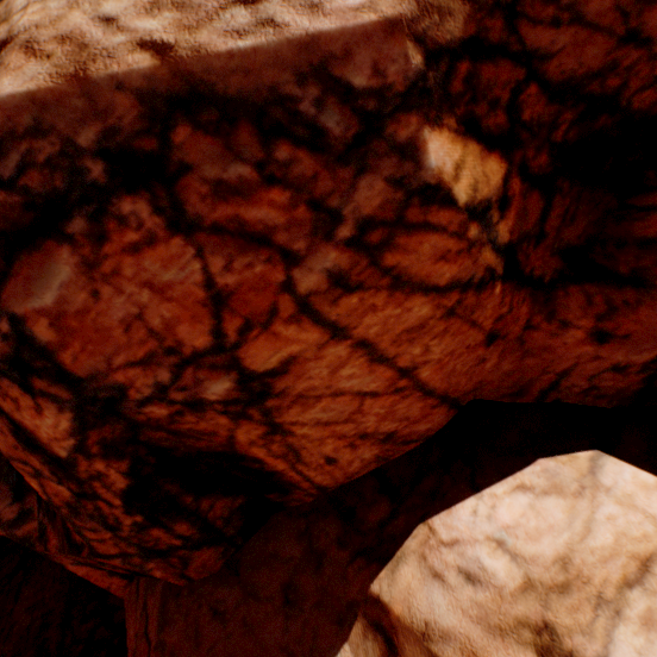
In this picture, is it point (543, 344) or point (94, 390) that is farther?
point (543, 344)

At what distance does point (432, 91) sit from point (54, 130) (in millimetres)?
2913

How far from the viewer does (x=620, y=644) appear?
275 centimetres

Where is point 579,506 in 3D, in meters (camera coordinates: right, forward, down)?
(2.22, 3.42, 1.57)

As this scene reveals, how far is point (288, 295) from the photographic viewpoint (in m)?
3.25

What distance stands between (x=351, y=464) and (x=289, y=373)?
1.70m

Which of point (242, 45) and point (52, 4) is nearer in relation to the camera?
point (242, 45)

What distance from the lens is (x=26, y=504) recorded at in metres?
6.34

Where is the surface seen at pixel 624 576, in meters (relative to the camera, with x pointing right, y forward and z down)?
(2.24, 2.95, 1.88)

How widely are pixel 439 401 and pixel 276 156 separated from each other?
295cm

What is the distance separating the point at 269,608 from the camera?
4.54 m

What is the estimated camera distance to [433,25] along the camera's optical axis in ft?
9.15

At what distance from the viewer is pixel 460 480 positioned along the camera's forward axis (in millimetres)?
4184

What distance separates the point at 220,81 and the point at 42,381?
3.10 metres

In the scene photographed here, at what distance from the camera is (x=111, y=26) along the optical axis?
2.89 m

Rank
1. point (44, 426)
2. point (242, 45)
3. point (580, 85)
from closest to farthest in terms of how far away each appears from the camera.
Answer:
point (242, 45) < point (580, 85) < point (44, 426)

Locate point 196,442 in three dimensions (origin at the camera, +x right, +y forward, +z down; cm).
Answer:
(-141, 413, 121)

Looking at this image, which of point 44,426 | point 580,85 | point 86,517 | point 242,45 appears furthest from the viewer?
point 86,517

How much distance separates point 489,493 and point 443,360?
57.6 inches

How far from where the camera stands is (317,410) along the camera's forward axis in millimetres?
3911

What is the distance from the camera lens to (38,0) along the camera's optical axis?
305cm

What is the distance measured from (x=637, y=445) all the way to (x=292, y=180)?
4.15m
